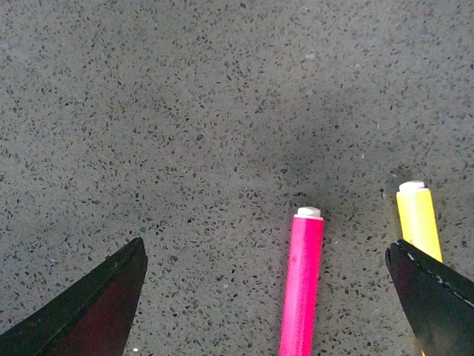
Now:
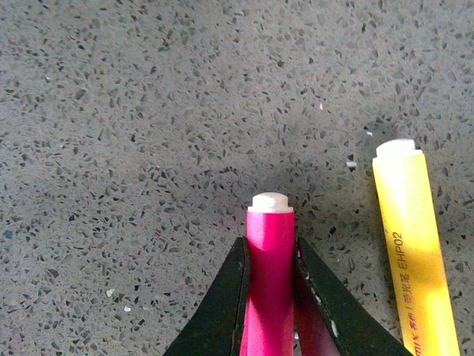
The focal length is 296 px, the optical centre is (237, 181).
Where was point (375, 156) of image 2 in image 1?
[398, 190]
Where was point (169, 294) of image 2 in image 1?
[254, 277]
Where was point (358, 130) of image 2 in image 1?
[386, 172]
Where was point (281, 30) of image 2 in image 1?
[337, 105]
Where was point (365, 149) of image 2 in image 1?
[391, 185]
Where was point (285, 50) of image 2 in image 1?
[340, 118]
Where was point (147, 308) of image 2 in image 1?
[238, 286]
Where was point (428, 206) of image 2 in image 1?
[432, 223]
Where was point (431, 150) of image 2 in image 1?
[434, 188]
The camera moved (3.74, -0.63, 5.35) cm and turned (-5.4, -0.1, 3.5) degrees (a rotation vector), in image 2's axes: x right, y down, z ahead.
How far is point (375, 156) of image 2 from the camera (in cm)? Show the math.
In image 1: (398, 190)
Lens distortion: small
Without the rotation = (398, 190) rotated by (5.4, 0.1, -3.5) degrees = (399, 152)
Shift in x = 399 - 375 = 24 px
Pixels from centre = 399 - 237 = 162 px
Depth = (focal length · move right - pixels from centre · move ahead) / shift = (296 · 3.74 - 162 · 5.35) / 24 = (1107.04 - 866.7) / 24 = 240.34 / 24 = 10.0 cm
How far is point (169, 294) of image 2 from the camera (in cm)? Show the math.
In image 1: (254, 277)
Lens distortion: small
Without the rotation = (254, 277) rotated by (5.4, 0.1, -3.5) degrees = (259, 246)
Shift in x = 259 - 169 = 90 px
Pixels from centre = 259 - 237 = 22 px
Depth = (focal length · move right - pixels from centre · move ahead) / shift = (296 · 3.74 - 22 · 5.35) / 90 = (1107.04 - 117.7) / 90 = 989.34 / 90 = 11.0 cm
